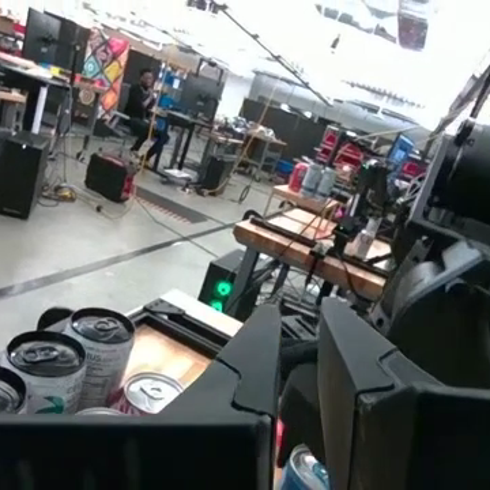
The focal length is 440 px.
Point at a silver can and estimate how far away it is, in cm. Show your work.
Pixel: (45, 355)
Edges: (15, 372), (83, 372)
Apparent size = 83 − 15 = 68 px
Real size ≈ 4.3 cm
Distance from the camera = focal length × real size / apparent size = 440 × 4.3 / 68 = 27.8 cm
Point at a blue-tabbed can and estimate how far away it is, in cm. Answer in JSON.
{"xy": [300, 463], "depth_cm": 32.3}
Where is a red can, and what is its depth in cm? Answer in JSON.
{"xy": [149, 392], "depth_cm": 35.9}
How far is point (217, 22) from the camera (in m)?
5.143
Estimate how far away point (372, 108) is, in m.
4.846
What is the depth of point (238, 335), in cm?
8.5
